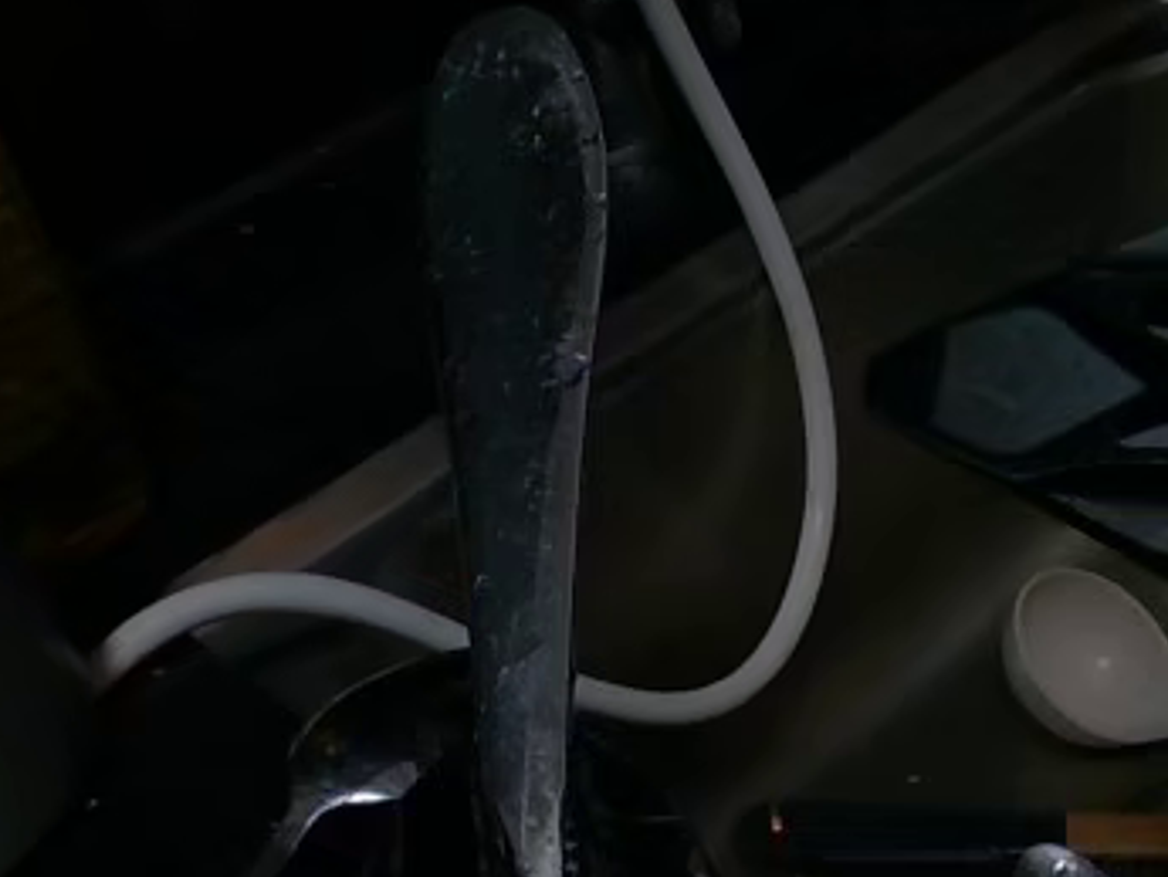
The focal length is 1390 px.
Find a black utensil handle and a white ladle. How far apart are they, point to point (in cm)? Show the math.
Black utensil handle: at (817, 831), depth ≈ 52.3 cm
White ladle: at (1098, 675), depth ≈ 55.0 cm
Gap in the image plane ≈ 13.3 cm
Depth gap = 55.0 − 52.3 = 2.7 cm
Distance = √(gap in the image plane² + depth gap²) = √(13.3² + 2.7²) = 13.6 cm
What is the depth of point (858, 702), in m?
0.57
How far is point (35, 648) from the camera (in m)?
0.30
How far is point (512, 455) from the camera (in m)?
0.10
